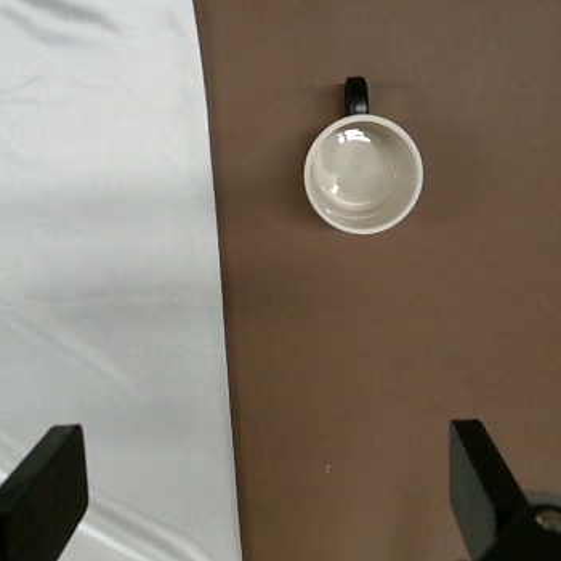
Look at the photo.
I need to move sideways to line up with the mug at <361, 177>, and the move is 6.2 centimetres right.
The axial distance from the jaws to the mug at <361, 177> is 41.4 centimetres.
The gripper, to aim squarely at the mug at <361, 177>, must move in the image up.
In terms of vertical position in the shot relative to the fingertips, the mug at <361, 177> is further up.
